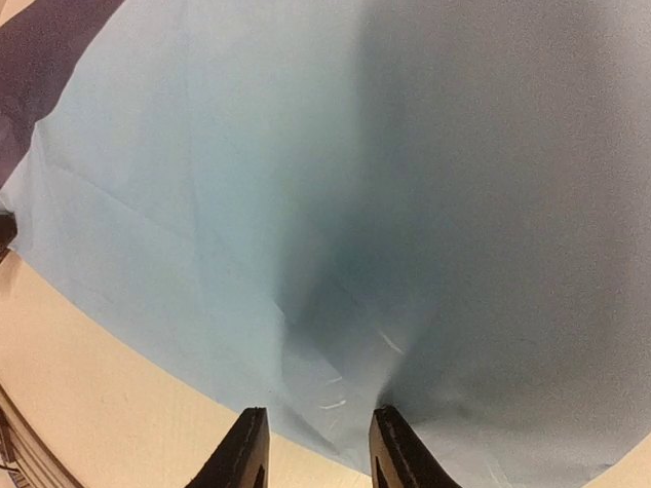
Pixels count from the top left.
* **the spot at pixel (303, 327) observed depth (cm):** 11.2
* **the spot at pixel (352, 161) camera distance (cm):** 9.9
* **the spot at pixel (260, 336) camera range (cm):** 11.8
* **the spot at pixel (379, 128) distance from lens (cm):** 9.5
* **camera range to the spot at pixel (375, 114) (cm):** 9.5
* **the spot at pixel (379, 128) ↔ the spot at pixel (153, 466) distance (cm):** 20.2
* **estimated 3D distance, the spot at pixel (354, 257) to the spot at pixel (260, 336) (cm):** 4.4
